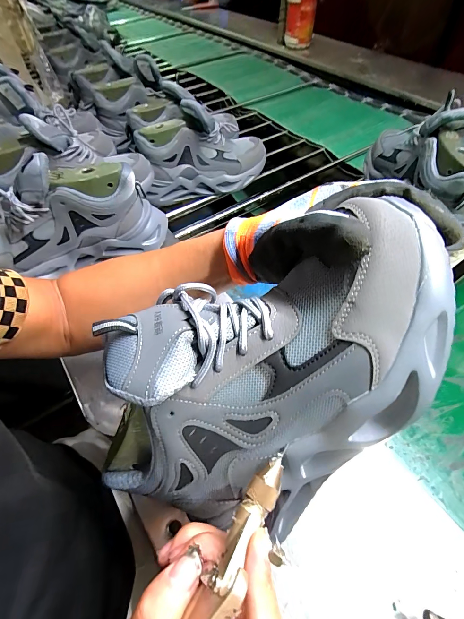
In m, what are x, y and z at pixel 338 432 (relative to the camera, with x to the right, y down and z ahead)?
(0.063, 0.074, 0.185)

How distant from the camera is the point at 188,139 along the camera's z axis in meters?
0.589

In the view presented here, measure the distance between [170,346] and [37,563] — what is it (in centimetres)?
21.4

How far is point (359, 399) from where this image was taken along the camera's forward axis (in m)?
0.171

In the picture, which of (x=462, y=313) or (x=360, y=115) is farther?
(x=360, y=115)

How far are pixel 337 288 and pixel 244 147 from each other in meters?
0.596

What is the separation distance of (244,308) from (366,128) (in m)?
0.847

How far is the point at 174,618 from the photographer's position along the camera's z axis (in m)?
0.150

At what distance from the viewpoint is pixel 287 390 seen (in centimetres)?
17.8

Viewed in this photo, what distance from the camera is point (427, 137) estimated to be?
1.512 ft

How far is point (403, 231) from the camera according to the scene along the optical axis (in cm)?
16.4

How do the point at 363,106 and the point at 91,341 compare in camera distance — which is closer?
the point at 91,341

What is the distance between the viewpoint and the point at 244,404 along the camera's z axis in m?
0.190

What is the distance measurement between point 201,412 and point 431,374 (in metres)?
0.131

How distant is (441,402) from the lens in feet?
1.202

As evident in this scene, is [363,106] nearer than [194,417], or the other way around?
[194,417]

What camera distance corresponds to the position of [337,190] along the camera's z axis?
0.694 ft

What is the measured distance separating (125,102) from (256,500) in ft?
2.704

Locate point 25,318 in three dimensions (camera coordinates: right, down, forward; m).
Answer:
(-0.169, 0.007, 0.247)

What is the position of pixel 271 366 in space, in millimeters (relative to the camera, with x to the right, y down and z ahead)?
(23, 34, 182)

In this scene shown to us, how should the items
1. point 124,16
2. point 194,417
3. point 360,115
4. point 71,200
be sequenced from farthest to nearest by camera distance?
1. point 124,16
2. point 360,115
3. point 71,200
4. point 194,417

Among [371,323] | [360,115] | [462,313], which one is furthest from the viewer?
[360,115]

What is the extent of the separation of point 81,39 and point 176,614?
1.386 metres
